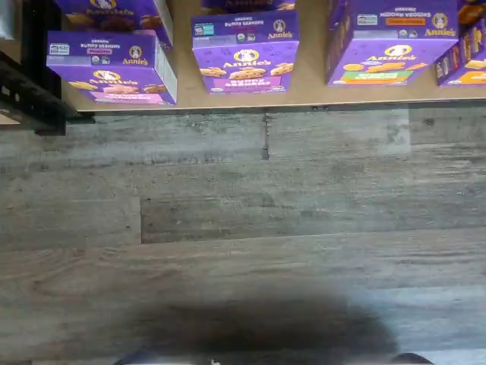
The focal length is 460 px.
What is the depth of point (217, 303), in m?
0.821
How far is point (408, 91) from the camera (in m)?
0.789
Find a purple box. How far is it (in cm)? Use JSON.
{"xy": [114, 68], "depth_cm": 59.3}
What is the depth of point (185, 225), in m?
0.837
